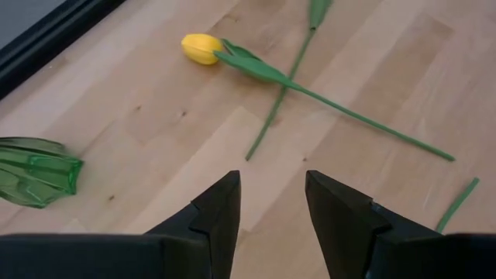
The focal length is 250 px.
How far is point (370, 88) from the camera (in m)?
0.29
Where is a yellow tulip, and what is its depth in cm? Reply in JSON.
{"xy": [200, 43], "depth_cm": 26.7}
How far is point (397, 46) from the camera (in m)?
0.30
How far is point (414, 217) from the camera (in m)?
0.25
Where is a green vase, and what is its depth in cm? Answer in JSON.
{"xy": [40, 169], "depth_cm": 21.5}
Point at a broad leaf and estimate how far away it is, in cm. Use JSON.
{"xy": [236, 50], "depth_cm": 29.1}
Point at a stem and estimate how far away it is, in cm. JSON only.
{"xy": [283, 92], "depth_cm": 28.3}
